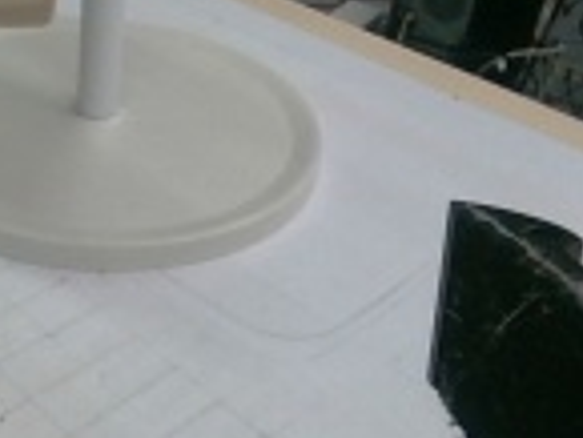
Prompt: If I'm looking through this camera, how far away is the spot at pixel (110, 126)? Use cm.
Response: 39.0 cm

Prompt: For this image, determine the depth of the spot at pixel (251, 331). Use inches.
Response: 12.3 in

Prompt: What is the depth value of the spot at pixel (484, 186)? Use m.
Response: 0.419 m

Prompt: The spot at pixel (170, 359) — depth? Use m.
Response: 0.293 m

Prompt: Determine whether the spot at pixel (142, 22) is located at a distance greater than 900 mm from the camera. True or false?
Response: False

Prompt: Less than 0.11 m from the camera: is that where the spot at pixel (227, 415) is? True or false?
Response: False

